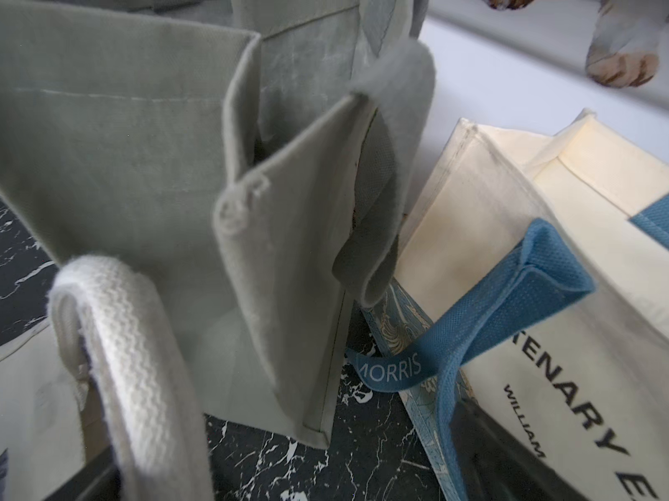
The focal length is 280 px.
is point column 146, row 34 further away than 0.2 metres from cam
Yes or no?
no
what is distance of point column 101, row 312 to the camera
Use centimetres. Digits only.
6.7
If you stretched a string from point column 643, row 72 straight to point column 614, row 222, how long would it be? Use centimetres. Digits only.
14.1
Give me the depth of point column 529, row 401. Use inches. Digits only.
7.4
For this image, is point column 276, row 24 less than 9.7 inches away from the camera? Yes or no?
yes
